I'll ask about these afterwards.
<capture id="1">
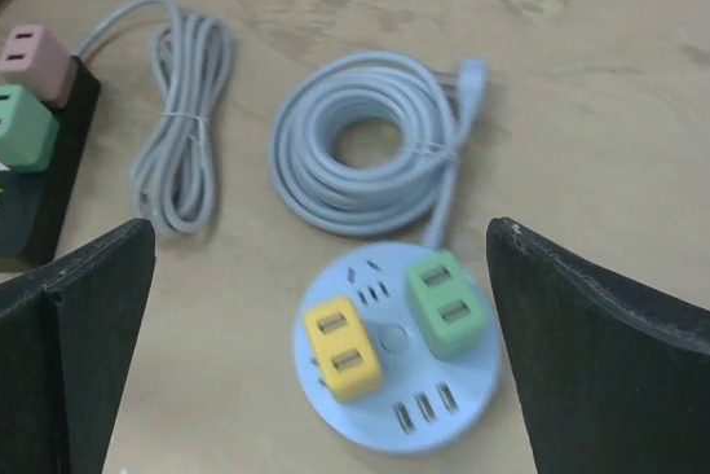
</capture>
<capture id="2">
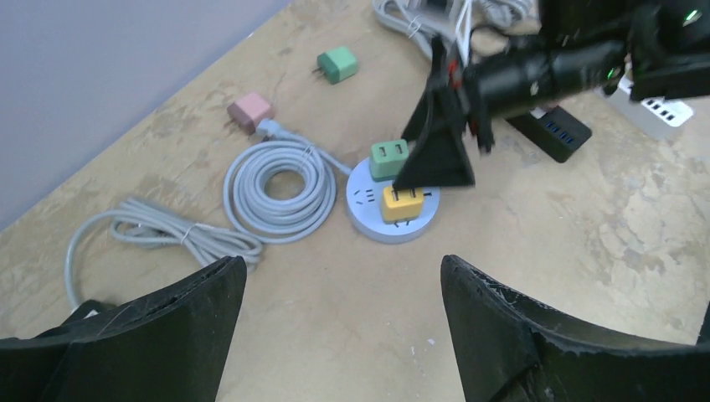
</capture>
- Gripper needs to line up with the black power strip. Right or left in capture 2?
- Right
